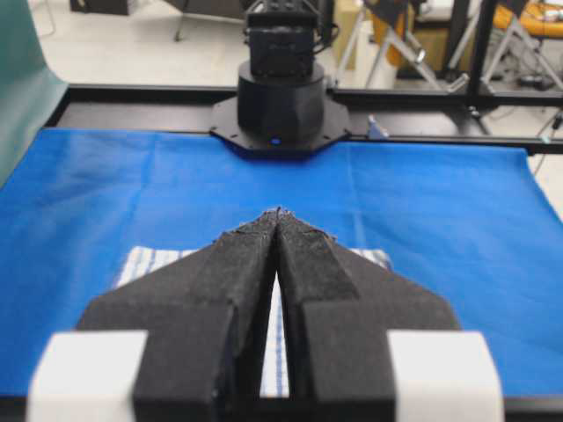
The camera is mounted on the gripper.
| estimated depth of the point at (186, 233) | 0.610 meters |
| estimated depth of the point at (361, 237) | 0.612 meters |
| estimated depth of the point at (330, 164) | 0.745 meters |
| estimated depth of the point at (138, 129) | 0.844 meters |
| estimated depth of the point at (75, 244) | 0.587 meters |
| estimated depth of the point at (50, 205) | 0.647 meters |
